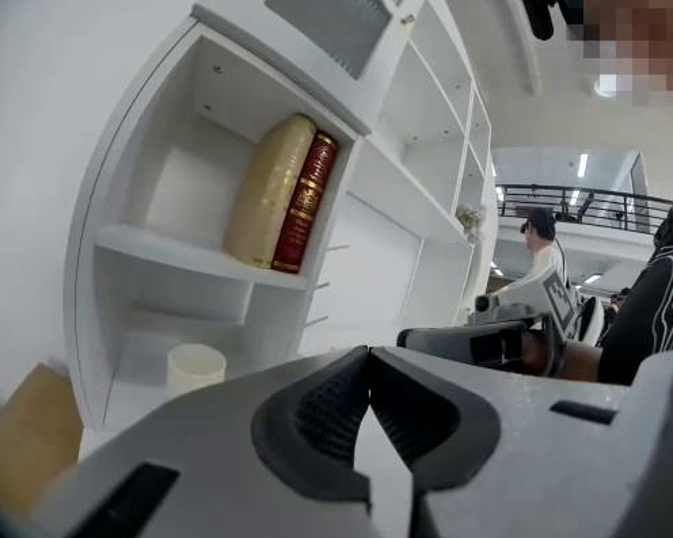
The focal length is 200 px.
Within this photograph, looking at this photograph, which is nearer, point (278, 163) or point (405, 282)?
point (278, 163)

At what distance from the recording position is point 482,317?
188mm

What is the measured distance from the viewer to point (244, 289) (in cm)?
49.2

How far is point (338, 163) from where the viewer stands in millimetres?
301

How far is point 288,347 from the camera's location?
305mm

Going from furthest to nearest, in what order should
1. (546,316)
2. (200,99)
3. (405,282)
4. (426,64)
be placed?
(405,282) > (426,64) > (200,99) > (546,316)

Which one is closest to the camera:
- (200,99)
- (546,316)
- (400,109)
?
(546,316)

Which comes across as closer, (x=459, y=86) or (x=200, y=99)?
(x=200, y=99)

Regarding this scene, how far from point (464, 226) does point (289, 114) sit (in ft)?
2.161

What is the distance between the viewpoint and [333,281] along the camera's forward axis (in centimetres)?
64.5

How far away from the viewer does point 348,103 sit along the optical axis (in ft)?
0.790

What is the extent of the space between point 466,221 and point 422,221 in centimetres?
17.0

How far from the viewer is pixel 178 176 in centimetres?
33.9

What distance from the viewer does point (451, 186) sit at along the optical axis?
0.549m

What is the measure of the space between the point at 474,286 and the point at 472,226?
1221 millimetres

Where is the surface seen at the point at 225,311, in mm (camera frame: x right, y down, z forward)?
(-268, 104, 474)

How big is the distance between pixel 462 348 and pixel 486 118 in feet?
3.611

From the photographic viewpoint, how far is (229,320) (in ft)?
1.588

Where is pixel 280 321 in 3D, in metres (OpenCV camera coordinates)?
(-0.094, 0.088, 0.336)

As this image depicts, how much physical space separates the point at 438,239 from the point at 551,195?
460.2cm

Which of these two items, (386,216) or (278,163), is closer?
(278,163)

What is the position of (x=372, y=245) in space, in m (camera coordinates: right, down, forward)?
(0.128, -0.082, 0.720)

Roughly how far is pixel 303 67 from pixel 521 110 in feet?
15.912
